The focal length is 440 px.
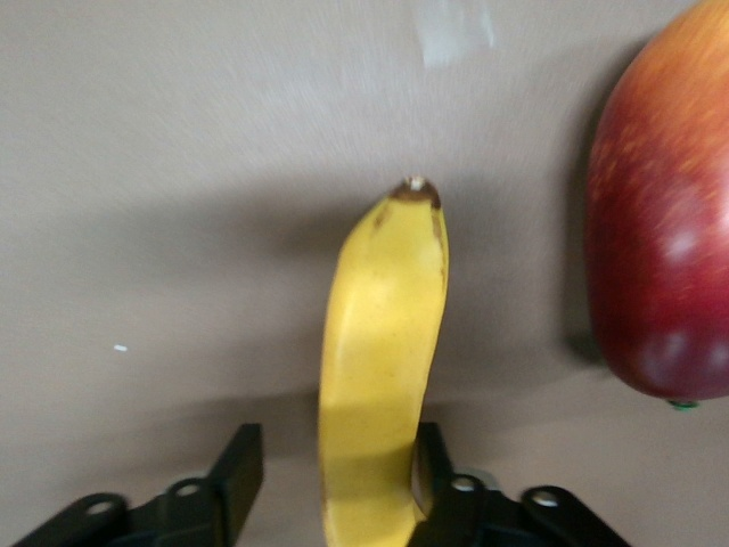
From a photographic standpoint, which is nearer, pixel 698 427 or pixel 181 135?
pixel 181 135

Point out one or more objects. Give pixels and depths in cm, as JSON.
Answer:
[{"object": "banana", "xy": [382, 342], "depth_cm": 12.7}]

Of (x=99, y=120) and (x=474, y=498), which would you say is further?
(x=99, y=120)

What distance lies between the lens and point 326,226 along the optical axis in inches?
5.97

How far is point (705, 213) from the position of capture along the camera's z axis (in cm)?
10.8

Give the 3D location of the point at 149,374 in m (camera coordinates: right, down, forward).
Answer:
(-0.080, 0.035, 0.161)

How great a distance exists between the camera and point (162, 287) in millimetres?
153

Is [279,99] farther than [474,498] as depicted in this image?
Yes

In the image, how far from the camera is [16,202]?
0.143m

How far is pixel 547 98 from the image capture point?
14.5 centimetres

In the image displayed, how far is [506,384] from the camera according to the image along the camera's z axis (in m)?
0.171

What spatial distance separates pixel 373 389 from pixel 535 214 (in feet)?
0.273

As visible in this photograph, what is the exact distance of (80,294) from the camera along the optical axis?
15.2cm

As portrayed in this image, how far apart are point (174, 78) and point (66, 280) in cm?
7.8

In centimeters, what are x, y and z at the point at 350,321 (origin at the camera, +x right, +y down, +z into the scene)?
(-0.5, 1.3, 12.8)

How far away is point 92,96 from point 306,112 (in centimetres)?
6.7

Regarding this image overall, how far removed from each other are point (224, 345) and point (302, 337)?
0.028 meters

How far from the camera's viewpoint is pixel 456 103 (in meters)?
0.144
